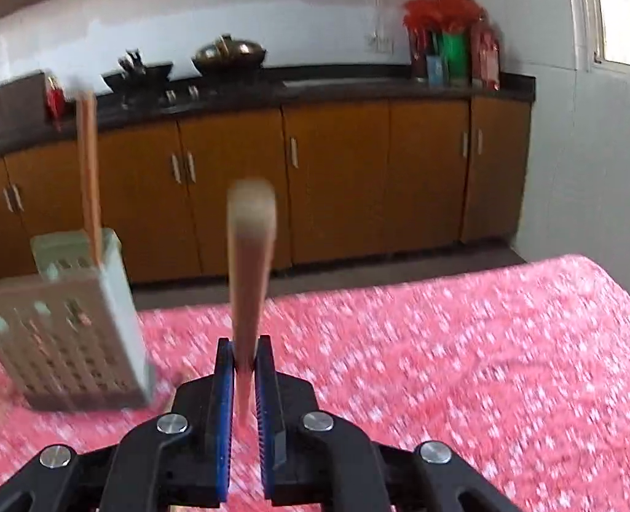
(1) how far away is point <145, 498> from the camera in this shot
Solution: Somewhere near 4.9 centimetres.
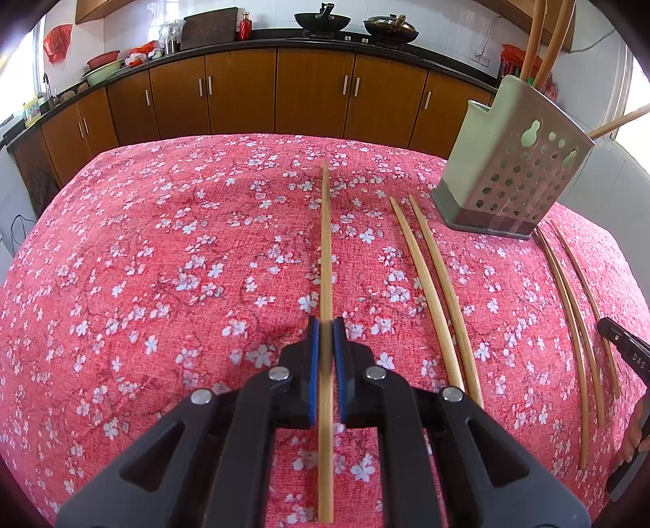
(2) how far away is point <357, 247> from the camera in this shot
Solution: Somewhere near 16.7 centimetres.
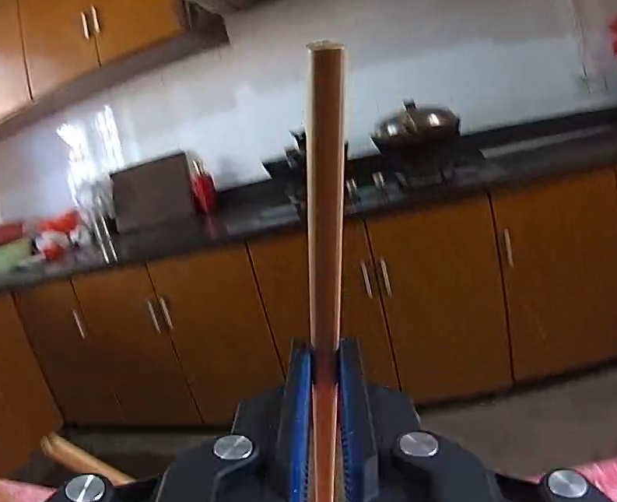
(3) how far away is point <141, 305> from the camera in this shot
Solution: Somewhere near 163.5 centimetres.
